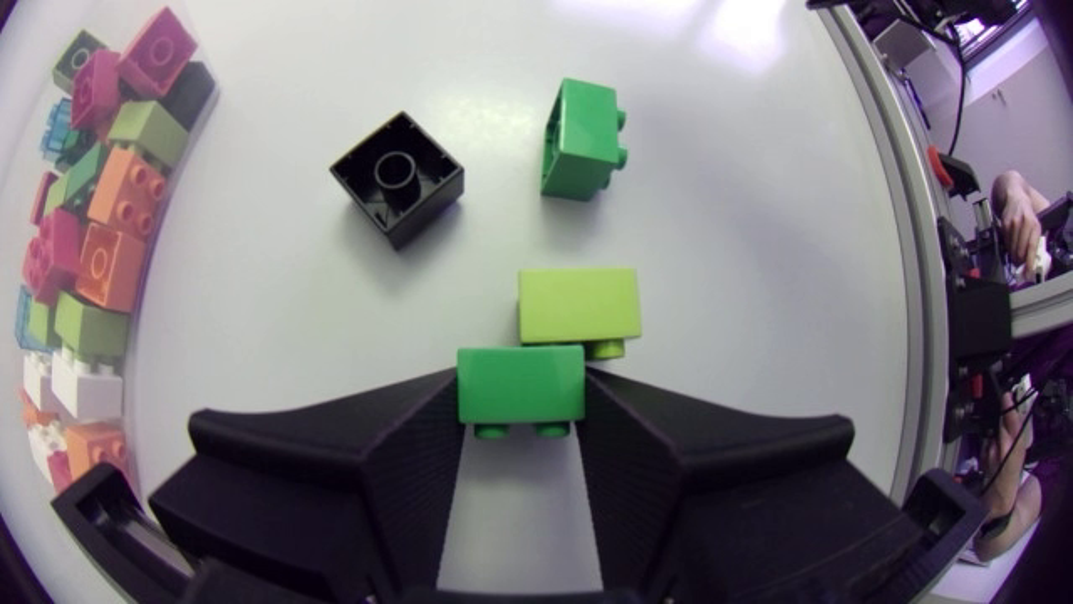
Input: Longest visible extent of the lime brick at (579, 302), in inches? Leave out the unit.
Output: 1.2
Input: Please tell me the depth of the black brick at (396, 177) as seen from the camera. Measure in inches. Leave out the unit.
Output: 4.7
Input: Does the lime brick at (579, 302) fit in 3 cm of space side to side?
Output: yes
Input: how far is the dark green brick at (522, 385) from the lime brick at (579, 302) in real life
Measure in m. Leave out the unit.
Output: 0.025
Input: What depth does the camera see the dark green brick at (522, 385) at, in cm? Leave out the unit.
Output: 8.9
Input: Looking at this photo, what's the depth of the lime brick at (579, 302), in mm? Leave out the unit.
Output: 94
